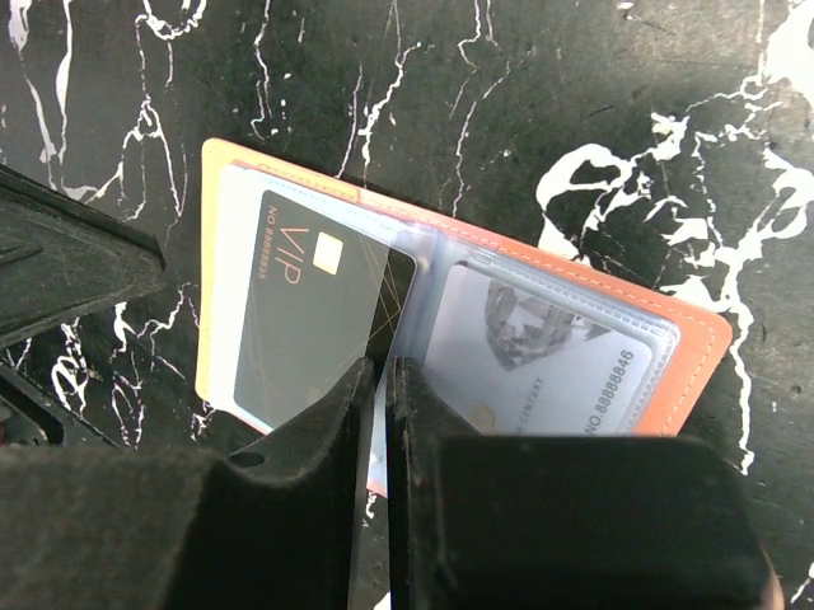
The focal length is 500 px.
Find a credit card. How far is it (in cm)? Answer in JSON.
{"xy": [543, 369], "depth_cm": 13.4}
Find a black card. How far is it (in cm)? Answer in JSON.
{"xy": [328, 286], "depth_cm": 15.4}
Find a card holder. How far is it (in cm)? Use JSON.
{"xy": [532, 342], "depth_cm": 13.3}
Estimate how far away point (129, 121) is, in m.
0.180
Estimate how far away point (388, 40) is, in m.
0.129
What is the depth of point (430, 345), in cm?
14.5
